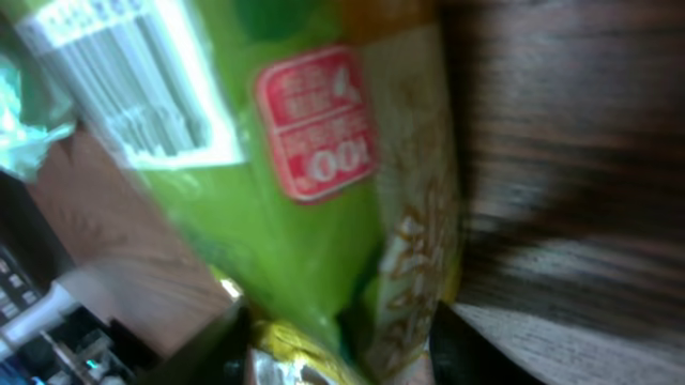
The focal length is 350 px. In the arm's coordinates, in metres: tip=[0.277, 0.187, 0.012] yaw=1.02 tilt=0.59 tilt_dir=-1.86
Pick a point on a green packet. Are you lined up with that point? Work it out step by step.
Green packet: pixel (298, 181)
Going straight down, the gripper lands at: (380, 264)
Offset right in the picture ≈ 0.003 m
Offset up in the picture ≈ 0.052 m
Picture right, in the arm's axes = (cos(yaw), sin(yaw)) = (cos(1.02), sin(1.02)) = (0.523, 0.852)
Picture up, in the arm's axes = (-sin(yaw), cos(yaw)) = (-0.852, 0.523)
Move = offset right × picture right + offset up × picture up = 0.003 × (0.523, 0.852) + 0.052 × (-0.852, 0.523) = (-0.043, 0.030) m
Goal = tip + move = (0.277, 0.187) + (-0.043, 0.030) = (0.234, 0.217) m
Length of the move = √((-0.043)² + 0.030²) = 0.052 m
Lined up (within 0.02 m)? 0.052 ≥ 0.02, so no
